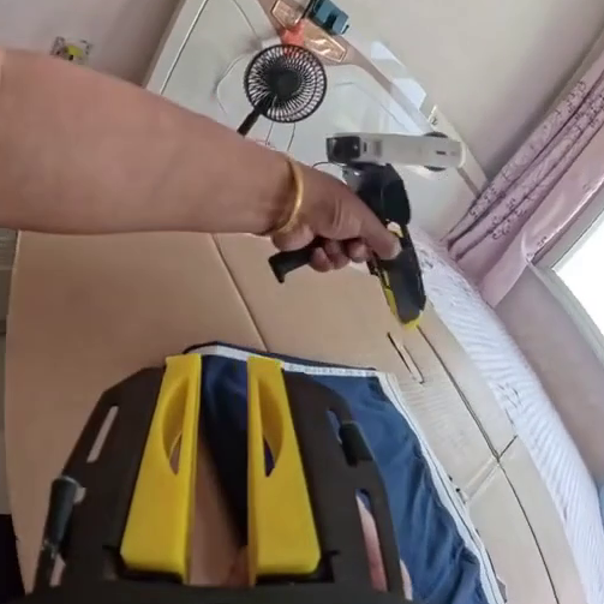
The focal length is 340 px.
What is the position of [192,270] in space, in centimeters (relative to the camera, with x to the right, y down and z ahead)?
(-19.6, -6.1, 59.3)

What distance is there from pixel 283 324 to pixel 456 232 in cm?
285.3

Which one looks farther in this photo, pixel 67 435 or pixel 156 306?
pixel 156 306

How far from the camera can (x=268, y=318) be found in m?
0.625

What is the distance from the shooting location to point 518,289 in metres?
2.796

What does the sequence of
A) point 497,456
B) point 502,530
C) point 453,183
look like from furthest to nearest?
1. point 453,183
2. point 497,456
3. point 502,530

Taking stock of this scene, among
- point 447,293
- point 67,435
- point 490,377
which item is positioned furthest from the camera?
point 447,293

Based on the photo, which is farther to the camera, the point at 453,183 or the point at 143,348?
the point at 453,183

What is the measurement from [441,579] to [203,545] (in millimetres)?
377

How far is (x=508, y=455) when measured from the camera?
3.065 ft

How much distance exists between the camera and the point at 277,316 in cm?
65.1

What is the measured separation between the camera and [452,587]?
0.382 meters

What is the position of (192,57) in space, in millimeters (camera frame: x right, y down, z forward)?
(-321, -872, 985)

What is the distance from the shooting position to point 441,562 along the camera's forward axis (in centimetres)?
40.9

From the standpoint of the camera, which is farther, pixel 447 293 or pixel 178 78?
pixel 447 293

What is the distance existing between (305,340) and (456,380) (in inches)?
25.88

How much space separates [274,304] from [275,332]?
0.260 ft

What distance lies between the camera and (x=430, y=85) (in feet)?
6.007

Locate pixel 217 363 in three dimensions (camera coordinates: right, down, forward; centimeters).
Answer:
(-11.7, 8.5, 45.8)

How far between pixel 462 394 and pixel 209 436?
0.889 m

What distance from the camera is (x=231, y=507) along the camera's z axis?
0.324 meters

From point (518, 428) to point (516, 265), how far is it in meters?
1.856

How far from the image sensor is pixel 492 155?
268.6cm
